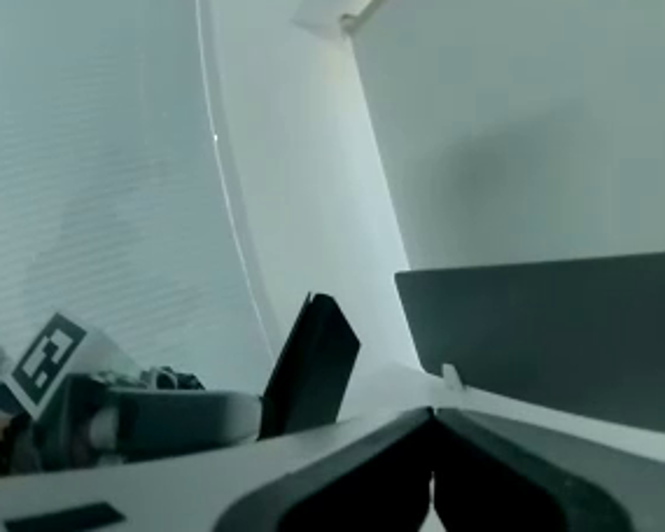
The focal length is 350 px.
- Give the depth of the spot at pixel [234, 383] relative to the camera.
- 88.6 centimetres.
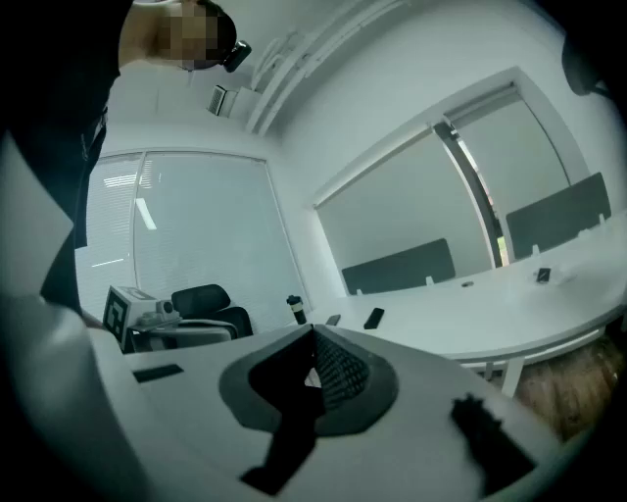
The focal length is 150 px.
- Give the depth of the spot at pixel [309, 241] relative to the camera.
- 146.3 centimetres.
